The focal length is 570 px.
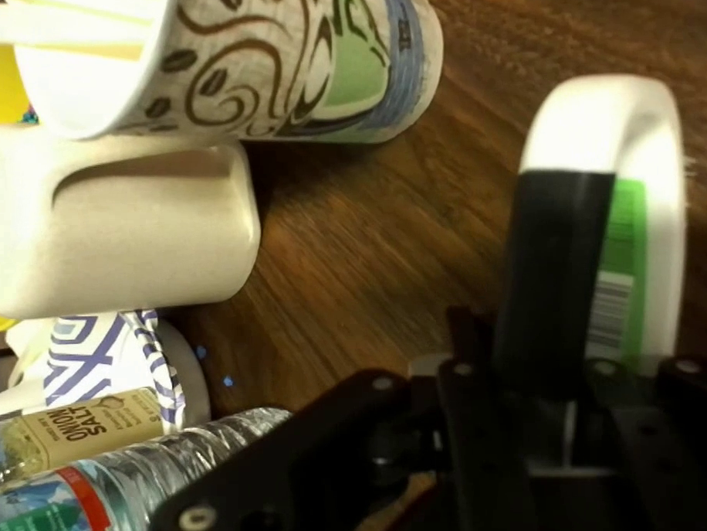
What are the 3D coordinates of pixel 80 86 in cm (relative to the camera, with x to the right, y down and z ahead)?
(-8.0, -5.3, 17.2)

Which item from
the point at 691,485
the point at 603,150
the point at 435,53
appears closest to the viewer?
the point at 691,485

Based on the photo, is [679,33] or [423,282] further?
[423,282]

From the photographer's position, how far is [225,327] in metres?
0.31

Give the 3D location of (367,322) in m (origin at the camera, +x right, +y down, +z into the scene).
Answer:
(0.006, 0.024, 0.239)

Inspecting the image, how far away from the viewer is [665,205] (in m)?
0.14

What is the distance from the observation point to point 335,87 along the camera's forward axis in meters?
0.17

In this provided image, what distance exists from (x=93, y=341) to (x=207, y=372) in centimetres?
9.3

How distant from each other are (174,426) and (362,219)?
0.13 m

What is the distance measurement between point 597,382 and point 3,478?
0.27 metres

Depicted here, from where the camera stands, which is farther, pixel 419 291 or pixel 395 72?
pixel 419 291

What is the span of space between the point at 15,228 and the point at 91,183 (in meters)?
0.03

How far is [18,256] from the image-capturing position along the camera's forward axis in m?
0.22

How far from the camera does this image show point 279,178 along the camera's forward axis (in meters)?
0.27

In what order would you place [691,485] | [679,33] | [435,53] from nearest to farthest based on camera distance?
[691,485], [679,33], [435,53]

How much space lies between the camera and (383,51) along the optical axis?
18.1 cm

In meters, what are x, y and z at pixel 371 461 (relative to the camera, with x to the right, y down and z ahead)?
(0.004, 0.039, 0.113)

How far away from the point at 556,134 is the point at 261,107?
83 mm

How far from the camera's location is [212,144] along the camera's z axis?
0.807ft

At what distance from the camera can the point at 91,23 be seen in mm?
178

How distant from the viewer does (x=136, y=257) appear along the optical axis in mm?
242

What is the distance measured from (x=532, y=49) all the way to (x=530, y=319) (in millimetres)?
109

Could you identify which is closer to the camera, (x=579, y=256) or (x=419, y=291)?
(x=579, y=256)
